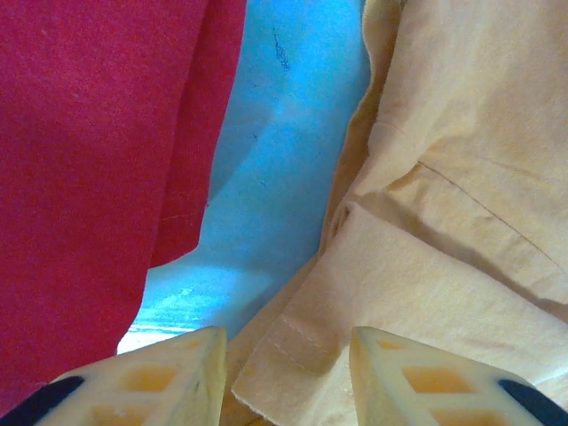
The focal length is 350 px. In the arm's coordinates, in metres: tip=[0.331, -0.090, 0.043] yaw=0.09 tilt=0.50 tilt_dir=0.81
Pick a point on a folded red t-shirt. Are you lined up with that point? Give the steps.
Folded red t-shirt: pixel (89, 177)
Where the gripper would land: (255, 282)
Gap right in the image ≈ -0.044 m
Gap up in the image ≈ 0.040 m
Image right, in the arm's axes = (cos(yaw), sin(yaw)) = (cos(0.09), sin(0.09)) = (0.996, 0.090)
Image up, in the arm's axes = (-sin(yaw), cos(yaw)) = (-0.090, 0.996)
Move = gap right × image right + gap up × image up = -0.044 × (0.996, 0.090) + 0.040 × (-0.090, 0.996) = (-0.047, 0.036) m
New position = tip + move = (0.331, -0.090) + (-0.047, 0.036) = (0.284, -0.054) m
Distance to move = √((-0.047)² + 0.036²) = 0.059 m
Lined up (within 0.02 m)? 0.059 ≥ 0.02, so no
